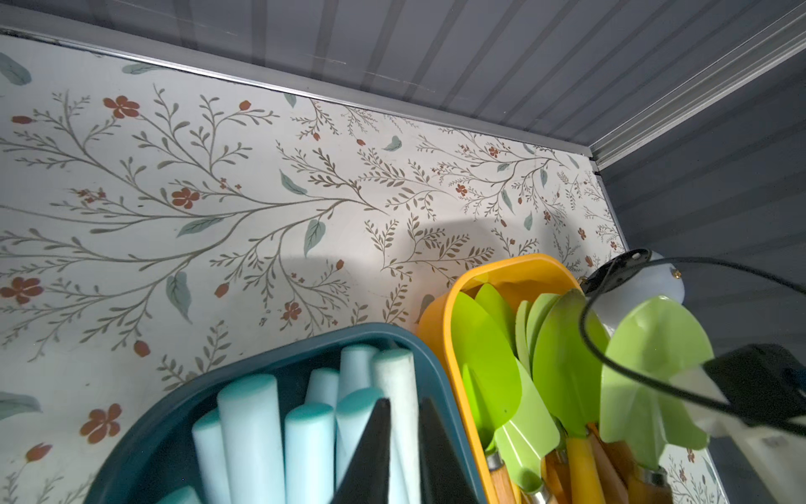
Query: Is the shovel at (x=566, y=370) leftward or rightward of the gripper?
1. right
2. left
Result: 1. right
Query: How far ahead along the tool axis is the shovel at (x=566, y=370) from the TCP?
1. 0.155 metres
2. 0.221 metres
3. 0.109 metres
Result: 3. 0.109 metres
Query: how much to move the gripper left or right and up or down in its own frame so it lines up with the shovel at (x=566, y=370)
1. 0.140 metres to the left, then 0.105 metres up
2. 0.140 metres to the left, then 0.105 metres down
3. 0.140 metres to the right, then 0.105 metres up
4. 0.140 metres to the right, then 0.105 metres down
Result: 4. 0.140 metres to the right, then 0.105 metres down
